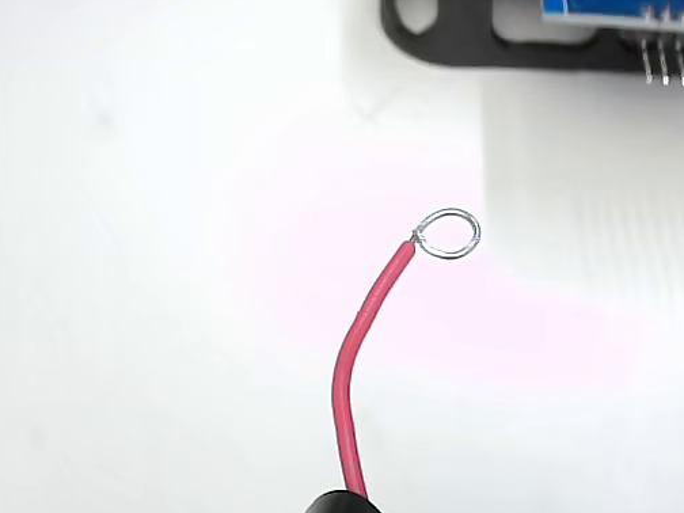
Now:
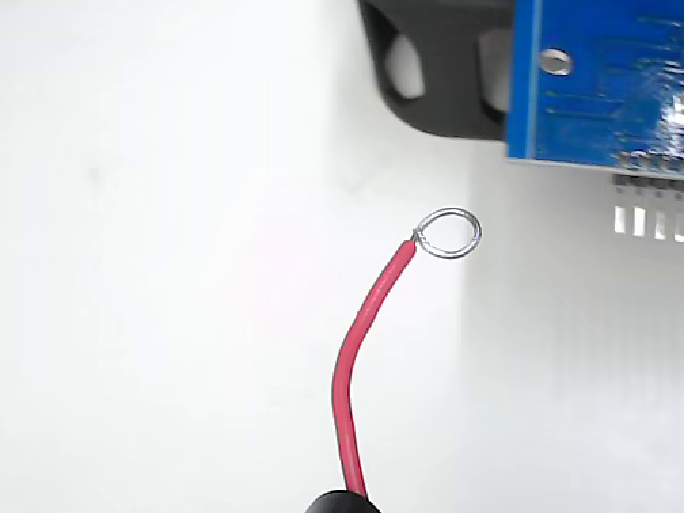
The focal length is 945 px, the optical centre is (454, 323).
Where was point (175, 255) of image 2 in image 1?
[193, 179]
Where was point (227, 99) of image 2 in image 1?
[237, 48]
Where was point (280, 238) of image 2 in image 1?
[300, 157]
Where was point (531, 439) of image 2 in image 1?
[567, 315]
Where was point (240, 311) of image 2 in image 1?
[264, 222]
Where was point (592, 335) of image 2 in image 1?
[612, 223]
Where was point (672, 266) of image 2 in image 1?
[677, 164]
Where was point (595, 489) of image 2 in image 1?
[635, 357]
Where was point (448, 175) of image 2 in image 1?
[459, 98]
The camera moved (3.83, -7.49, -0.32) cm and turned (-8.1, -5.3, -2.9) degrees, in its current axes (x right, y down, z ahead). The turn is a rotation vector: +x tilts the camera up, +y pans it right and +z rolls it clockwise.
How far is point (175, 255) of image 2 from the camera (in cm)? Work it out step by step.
Match in image 1: (193, 179)
Lens distortion: too large to triangulate
Depth by eye ≈ 31.4 cm
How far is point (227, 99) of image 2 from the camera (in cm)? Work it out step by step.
Match in image 1: (237, 48)
Lens distortion: too large to triangulate
Depth by eye ≈ 33.4 cm
